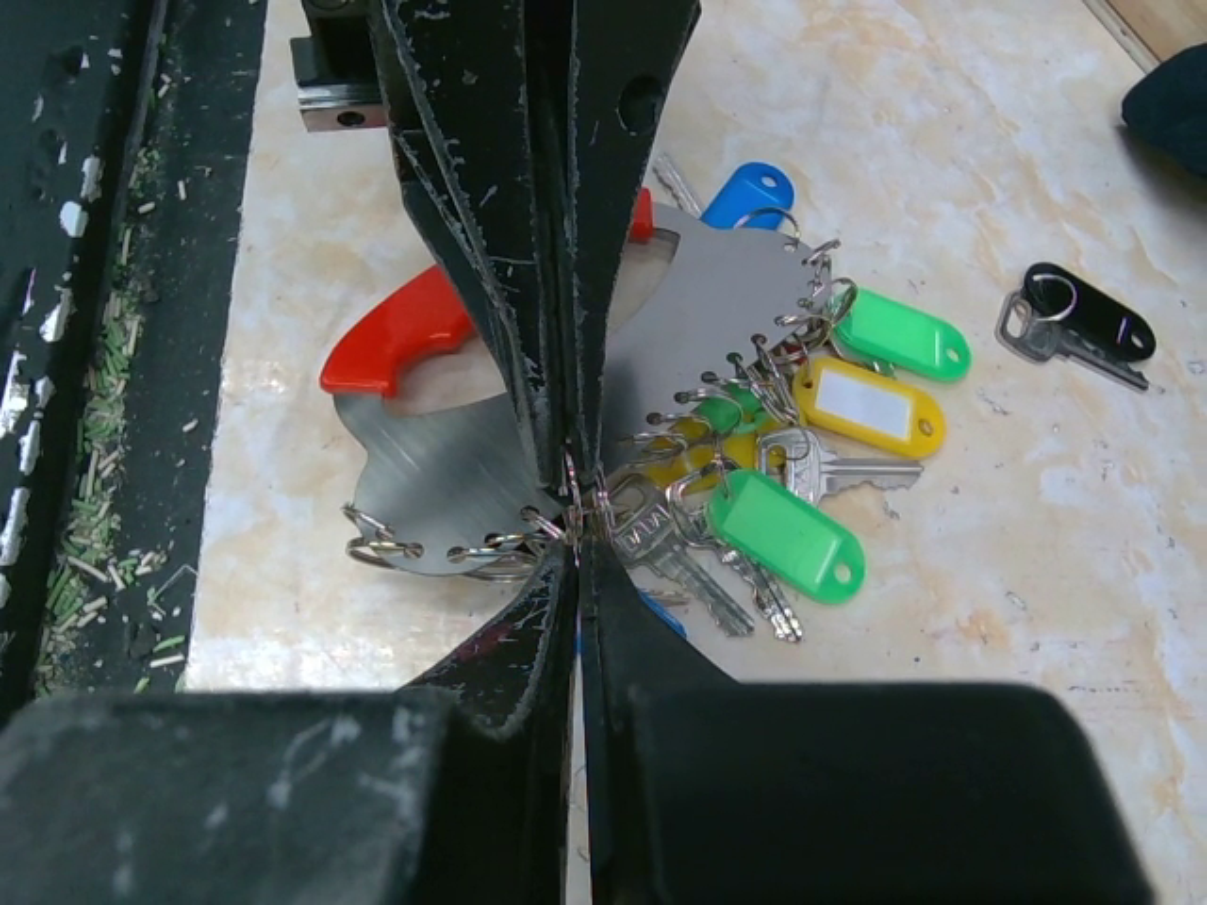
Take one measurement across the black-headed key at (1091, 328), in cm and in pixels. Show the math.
True span ≈ 5.2 cm
Edge pixels: (1006, 300), (1155, 350)
Span in pixels = √((1155 − 1006)² + (350 − 300)²) = 157 px
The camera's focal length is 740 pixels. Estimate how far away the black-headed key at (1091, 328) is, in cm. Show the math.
Distance = focal length × true span ÷ span in pixels = 740 × 5.2 ÷ 157 = 24.5 cm
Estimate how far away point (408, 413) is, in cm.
20.1
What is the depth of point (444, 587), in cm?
18.9
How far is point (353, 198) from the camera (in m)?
0.23
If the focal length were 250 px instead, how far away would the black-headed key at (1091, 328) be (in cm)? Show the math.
Distance = focal length × true span ÷ span in pixels = 250 × 5.2 ÷ 157 = 8.3 cm
